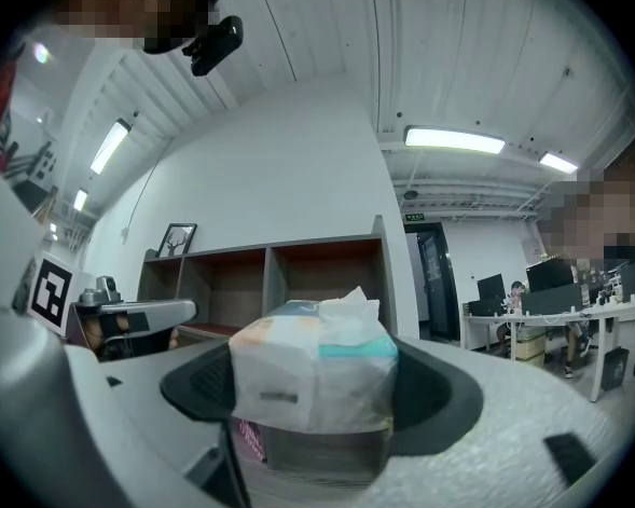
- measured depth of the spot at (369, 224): 49 cm
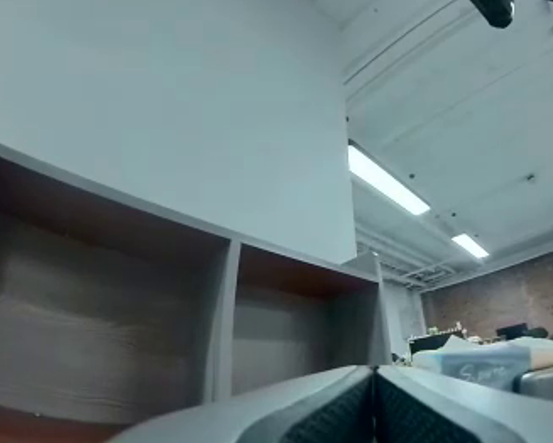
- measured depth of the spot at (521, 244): 313 cm
